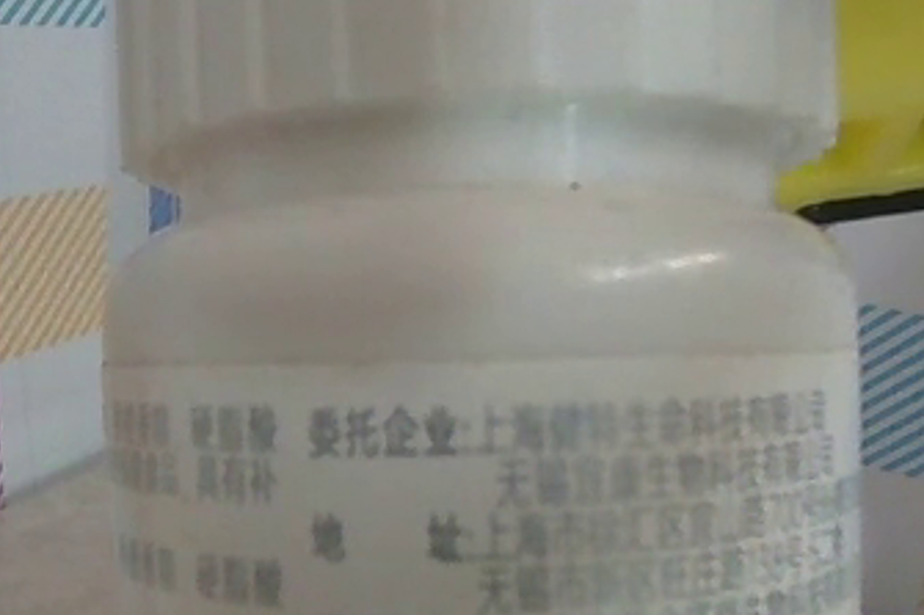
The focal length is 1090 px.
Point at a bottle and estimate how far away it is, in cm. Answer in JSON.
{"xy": [484, 420], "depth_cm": 5.5}
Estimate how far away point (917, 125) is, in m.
0.097
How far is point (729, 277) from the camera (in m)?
0.059
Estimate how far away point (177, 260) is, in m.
0.062
